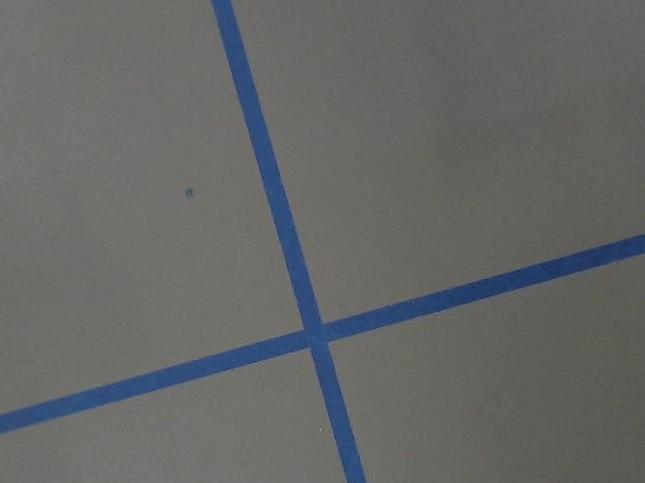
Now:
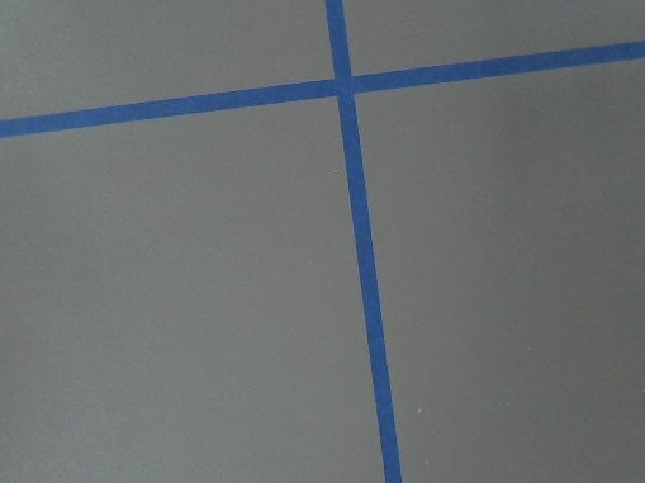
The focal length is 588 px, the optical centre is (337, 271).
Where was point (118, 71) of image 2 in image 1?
[69, 357]
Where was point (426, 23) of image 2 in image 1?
[393, 255]
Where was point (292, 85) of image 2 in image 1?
[257, 344]
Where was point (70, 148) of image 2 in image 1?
[30, 446]
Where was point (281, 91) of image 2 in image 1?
[248, 352]
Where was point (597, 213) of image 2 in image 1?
[618, 431]
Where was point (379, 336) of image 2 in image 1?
out of view
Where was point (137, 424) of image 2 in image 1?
out of view
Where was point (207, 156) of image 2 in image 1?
[177, 433]
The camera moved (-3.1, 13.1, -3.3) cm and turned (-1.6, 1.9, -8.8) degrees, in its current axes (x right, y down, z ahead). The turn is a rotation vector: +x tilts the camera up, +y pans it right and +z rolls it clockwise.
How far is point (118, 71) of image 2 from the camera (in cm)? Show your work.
Same point in image 1: (69, 357)
Lens distortion: small
Without the rotation = (69, 357) rotated by (1.6, -1.9, 8.8) degrees = (37, 298)
Disparity in y = 298 - 71 = 227 px
Pixels from centre = 298 - 271 = 27 px
Depth = (focal length × move down - pixels from centre × move ahead) / disparity = (588 × 13.1 - 27 × (-3.3)) / 227 = (7702.8 - (-89.1)) / 227 = 7791.9 / 227 = 34.3 cm
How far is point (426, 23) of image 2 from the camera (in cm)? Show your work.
Same point in image 1: (393, 255)
Lens distortion: small
Without the rotation = (393, 255) rotated by (1.6, -1.9, 8.8) degrees = (377, 246)
Disparity in y = 246 - 23 = 223 px
Pixels from centre = 246 - 271 = -25 px
Depth = (focal length × move down - pixels from centre × move ahead) / disparity = (588 × 13.1 - (-25) × (-3.3)) / 223 = (7702.8 - 82.5) / 223 = 7620.3 / 223 = 34.2 cm
